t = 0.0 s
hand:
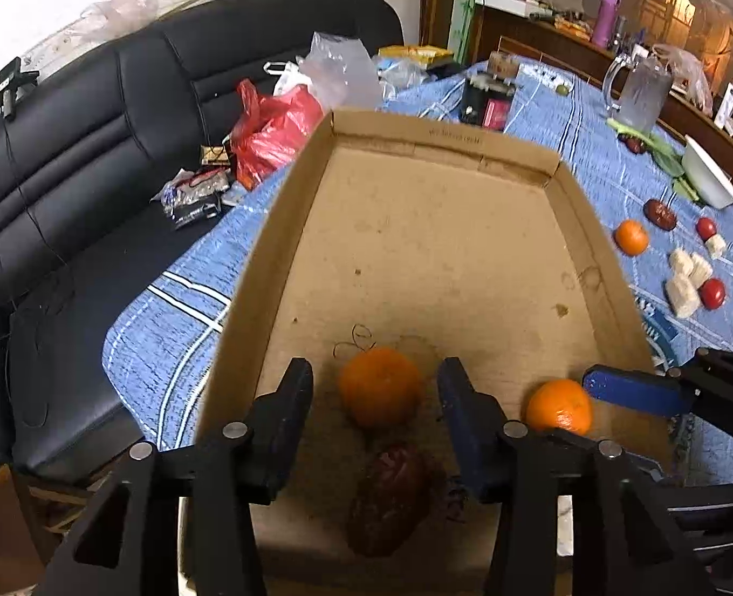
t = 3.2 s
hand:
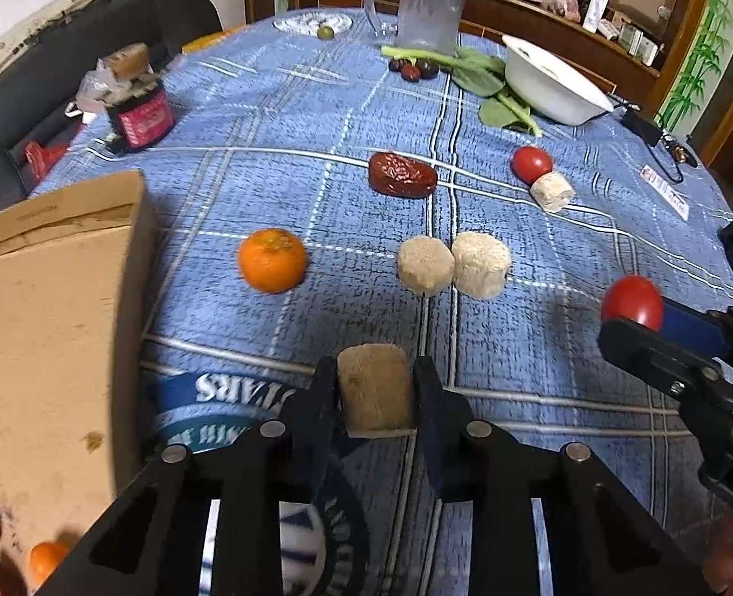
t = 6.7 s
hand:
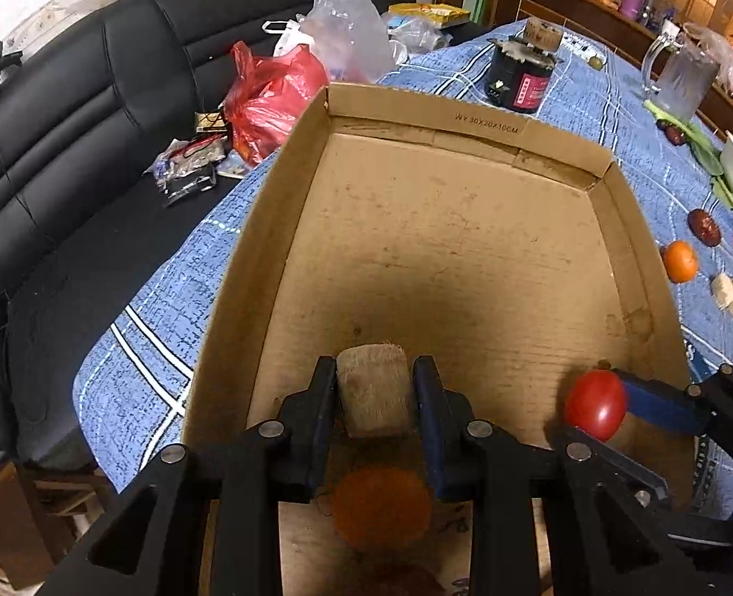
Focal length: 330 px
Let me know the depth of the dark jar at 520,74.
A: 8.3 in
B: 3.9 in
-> A: 8.3 in
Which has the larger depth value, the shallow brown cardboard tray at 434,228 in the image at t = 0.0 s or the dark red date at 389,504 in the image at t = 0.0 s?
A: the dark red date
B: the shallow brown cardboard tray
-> B: the shallow brown cardboard tray
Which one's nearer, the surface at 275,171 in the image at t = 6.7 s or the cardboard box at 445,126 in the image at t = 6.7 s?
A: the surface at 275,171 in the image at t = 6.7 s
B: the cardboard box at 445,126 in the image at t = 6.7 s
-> A: the surface at 275,171 in the image at t = 6.7 s
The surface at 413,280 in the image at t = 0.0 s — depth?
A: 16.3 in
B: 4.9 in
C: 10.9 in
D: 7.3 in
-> D: 7.3 in
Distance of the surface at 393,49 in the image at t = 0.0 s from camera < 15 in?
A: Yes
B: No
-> B: No
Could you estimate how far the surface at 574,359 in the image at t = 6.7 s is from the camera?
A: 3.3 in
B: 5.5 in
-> B: 5.5 in
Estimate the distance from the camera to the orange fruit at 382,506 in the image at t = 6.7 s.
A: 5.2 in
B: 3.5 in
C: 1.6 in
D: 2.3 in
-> B: 3.5 in
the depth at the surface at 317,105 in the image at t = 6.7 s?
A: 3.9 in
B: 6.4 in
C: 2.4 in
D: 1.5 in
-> B: 6.4 in
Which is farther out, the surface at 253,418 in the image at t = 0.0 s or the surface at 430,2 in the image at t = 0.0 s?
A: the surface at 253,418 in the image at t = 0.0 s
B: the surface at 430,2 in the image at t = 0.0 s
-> B: the surface at 430,2 in the image at t = 0.0 s
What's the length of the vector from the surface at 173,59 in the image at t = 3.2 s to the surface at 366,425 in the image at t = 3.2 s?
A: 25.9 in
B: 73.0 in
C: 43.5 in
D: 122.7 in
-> C: 43.5 in
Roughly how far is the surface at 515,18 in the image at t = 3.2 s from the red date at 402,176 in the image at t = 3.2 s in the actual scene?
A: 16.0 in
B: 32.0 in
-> B: 32.0 in
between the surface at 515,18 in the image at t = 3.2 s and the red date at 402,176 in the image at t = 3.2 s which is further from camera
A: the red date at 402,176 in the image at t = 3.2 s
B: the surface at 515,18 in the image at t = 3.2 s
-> B: the surface at 515,18 in the image at t = 3.2 s
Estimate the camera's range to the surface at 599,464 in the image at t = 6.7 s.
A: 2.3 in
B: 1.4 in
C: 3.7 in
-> A: 2.3 in
